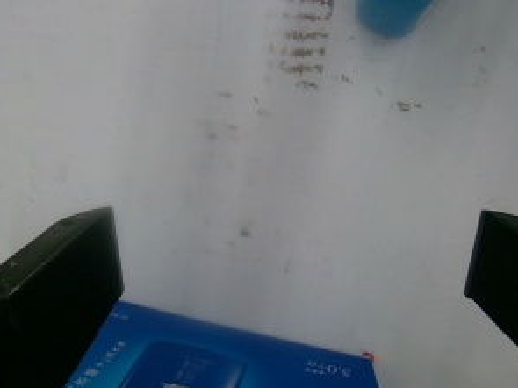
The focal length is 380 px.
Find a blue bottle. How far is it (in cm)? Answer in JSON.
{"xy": [385, 21], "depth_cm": 23.9}
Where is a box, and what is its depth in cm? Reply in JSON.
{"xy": [176, 367], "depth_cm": 23.8}
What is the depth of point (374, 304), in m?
0.285
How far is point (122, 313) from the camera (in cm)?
29.4
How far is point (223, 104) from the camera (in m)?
0.277
